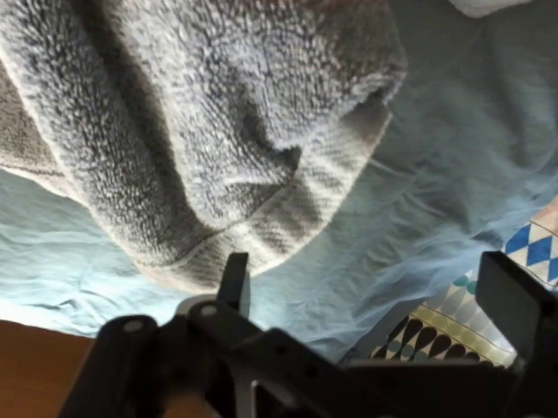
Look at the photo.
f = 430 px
**Where along the depth axis is the spot at 62,56, counting from the camera in mm? A rough figure will do. Reply in plain English.**
About 145 mm from the camera.

**How far is the spot at 424,20 from where the picture was taken in mm? A rough figure will do. Reply in plain English.**
Approximately 276 mm.

**Depth reading at the spot at 408,132 in mm? A rough figure will do. Reply in plain English.**
Around 307 mm.

